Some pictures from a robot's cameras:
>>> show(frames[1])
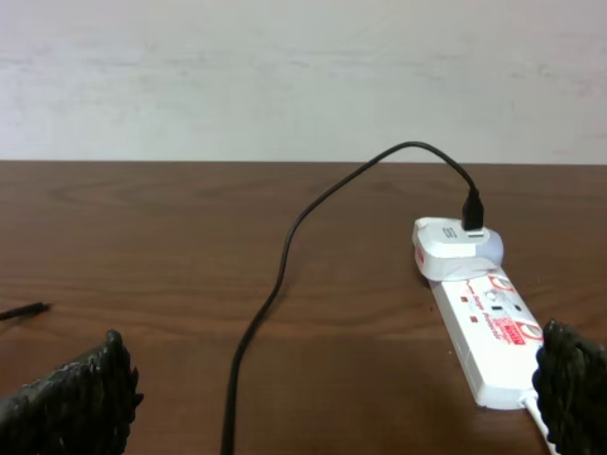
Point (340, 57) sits 0.544m from the camera.
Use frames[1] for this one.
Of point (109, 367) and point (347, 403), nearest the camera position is point (109, 367).
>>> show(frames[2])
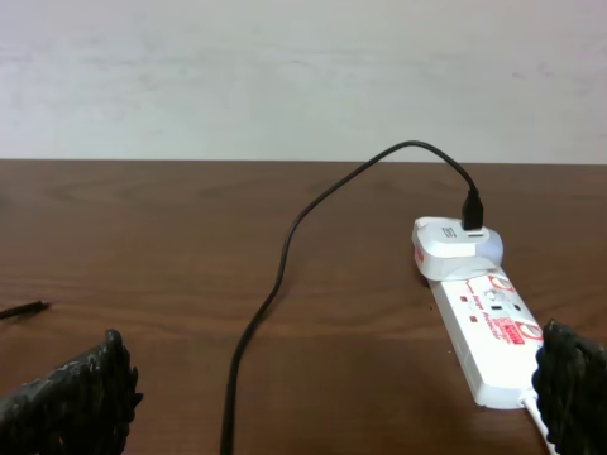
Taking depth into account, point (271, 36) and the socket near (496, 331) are 0.442m apart.
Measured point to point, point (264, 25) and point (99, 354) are 0.520m apart.
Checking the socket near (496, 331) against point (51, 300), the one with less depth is the socket near (496, 331).
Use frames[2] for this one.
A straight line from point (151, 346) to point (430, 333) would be 0.216m long.
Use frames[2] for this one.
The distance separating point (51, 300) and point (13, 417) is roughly 0.345m.
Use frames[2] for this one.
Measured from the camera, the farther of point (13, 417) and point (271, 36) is point (271, 36).
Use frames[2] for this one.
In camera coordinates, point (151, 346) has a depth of 0.316m.
